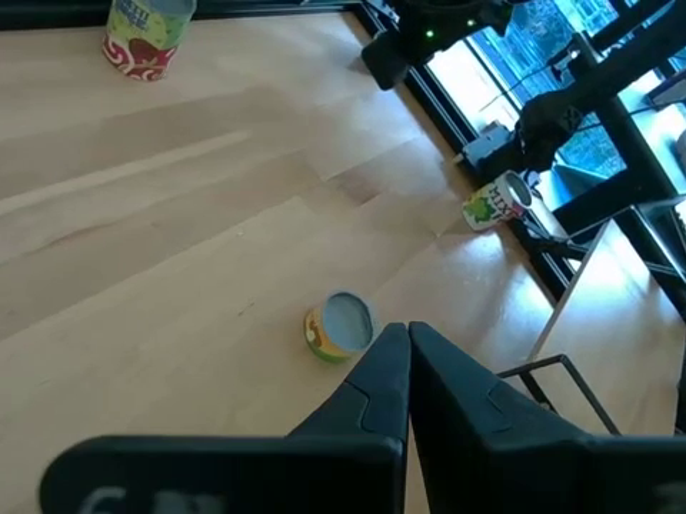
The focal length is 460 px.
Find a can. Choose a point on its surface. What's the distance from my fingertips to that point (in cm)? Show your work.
Where the fingertips would meet: pixel (401, 343), depth ~ 11.0 cm
Can: pixel (146, 22), depth ~ 40.4 cm
Ahead = object depth - fingertip depth = 40.4 - 11.0 = 29.4 cm
Right of the fingertips ~ -19.7 cm
Down from the fingertips ~ -23.1 cm
Total distance = sqrt(ahead**2 + right**2 + down**2) = sqrt(29.4**2 + (-19.7)**2 + (-23.1)**2) = 42.3 cm
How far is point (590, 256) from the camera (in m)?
0.572
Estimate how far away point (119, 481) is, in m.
0.036
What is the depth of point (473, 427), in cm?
6.0
